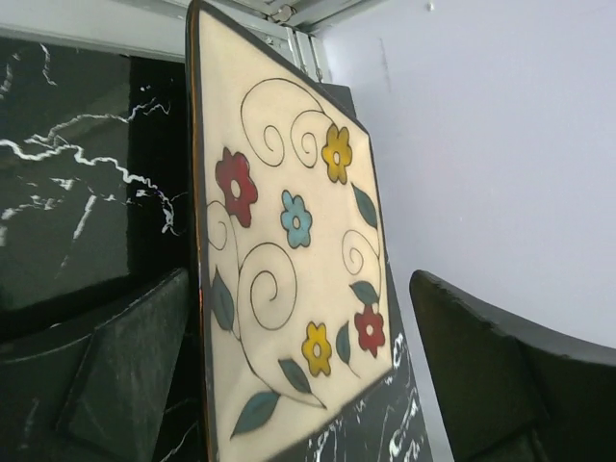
Ranking the square beige floral plate at pixel x=290, y=261 and the spot at pixel x=228, y=89 by depth, the farther comes out as the square beige floral plate at pixel x=290, y=261.
Looking through the camera, the spot at pixel x=580, y=390 is about 6.2 centimetres away.
From the lens, the spot at pixel x=354, y=124 is about 31.9 centimetres away.
Out of the spot at pixel x=198, y=250 and the spot at pixel x=121, y=325, the one further from the camera is the spot at pixel x=198, y=250.
The spot at pixel x=247, y=44 lies at roughly 20.1 centimetres from the camera.
A straight line from the spot at pixel x=486, y=51 to the square beige floral plate at pixel x=290, y=261 would be 25.3 centimetres long.
Along the camera's viewing axis, the spot at pixel x=486, y=51 is 31.5 centimetres out.
